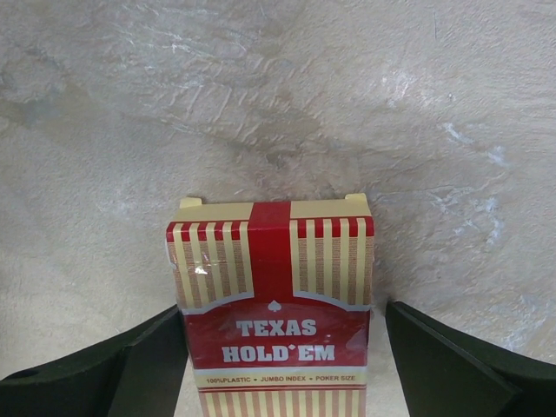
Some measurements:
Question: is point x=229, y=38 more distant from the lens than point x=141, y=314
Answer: No

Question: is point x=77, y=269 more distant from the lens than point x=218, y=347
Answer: Yes

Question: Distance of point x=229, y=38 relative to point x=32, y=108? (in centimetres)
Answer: About 6.9cm

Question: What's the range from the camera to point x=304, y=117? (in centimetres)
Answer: About 12.2cm

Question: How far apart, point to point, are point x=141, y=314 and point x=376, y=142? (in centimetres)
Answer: About 11.7cm

